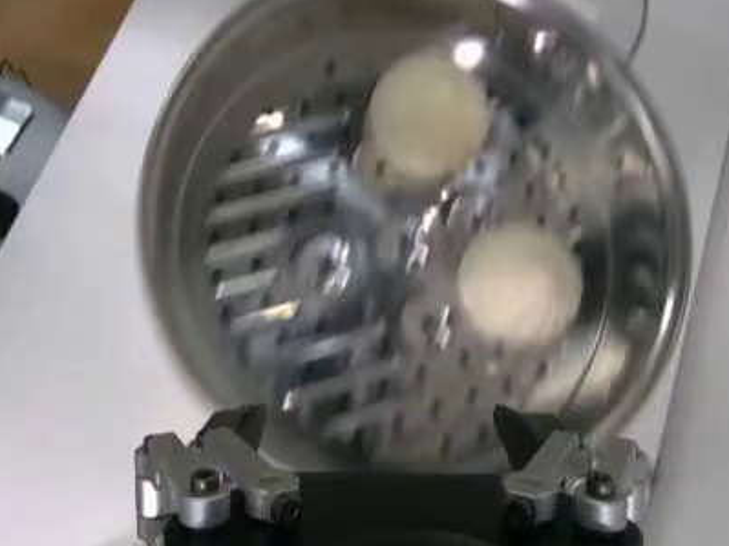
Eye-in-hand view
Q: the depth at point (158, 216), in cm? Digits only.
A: 30.3
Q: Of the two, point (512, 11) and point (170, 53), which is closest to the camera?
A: point (512, 11)
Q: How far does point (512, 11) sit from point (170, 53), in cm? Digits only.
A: 33.6
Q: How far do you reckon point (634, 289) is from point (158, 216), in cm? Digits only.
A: 27.3
